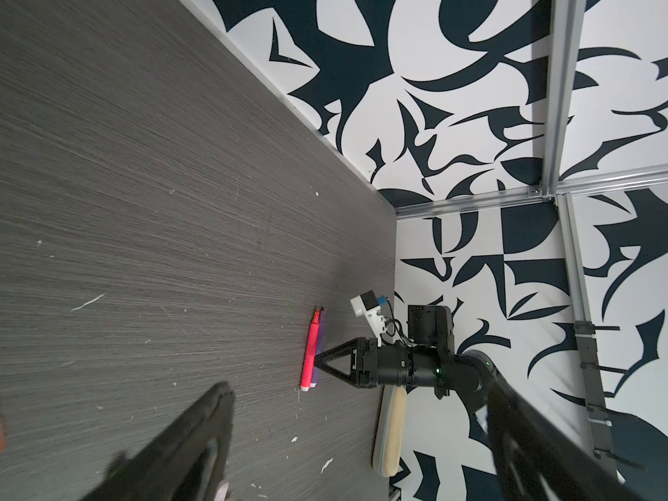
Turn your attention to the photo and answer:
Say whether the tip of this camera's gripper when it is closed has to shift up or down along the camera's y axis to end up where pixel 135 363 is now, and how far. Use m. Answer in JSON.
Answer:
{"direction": "down", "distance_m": 0.054}

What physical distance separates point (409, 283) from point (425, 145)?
0.407 m

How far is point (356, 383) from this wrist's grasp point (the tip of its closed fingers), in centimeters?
36.2

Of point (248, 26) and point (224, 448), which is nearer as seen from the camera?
point (224, 448)

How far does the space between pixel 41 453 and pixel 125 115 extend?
0.278 m

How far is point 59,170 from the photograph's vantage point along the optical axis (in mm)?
255

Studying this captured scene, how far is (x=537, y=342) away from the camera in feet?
2.123

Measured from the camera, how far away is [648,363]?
1.722ft

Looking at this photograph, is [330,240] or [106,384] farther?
[330,240]

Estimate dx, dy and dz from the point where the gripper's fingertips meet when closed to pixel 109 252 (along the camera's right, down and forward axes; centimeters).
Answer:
(-21.4, -4.6, 18.4)

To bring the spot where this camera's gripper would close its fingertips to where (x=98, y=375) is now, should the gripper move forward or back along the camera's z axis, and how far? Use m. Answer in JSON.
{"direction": "forward", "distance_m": 0.174}

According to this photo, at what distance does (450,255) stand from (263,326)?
60.6cm

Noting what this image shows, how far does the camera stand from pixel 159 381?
1.009 feet

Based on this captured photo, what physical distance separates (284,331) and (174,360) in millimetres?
164

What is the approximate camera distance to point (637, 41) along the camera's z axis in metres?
0.339

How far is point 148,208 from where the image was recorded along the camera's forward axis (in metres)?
0.308

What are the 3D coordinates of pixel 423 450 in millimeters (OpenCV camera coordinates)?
(238, 491, 739)

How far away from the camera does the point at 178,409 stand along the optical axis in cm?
32.1

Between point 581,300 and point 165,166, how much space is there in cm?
82.1

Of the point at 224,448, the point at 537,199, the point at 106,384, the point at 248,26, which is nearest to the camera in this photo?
the point at 224,448

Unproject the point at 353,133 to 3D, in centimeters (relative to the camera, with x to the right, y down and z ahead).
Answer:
(4.6, -23.7, 59.5)

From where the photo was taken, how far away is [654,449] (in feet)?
1.634

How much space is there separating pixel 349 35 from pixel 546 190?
0.593m

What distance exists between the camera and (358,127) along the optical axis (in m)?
0.576

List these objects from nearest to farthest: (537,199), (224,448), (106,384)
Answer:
(224,448) → (106,384) → (537,199)

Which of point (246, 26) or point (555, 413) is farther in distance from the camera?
point (555, 413)

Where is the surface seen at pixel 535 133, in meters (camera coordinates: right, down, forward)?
(0.413, -0.224, 0.531)
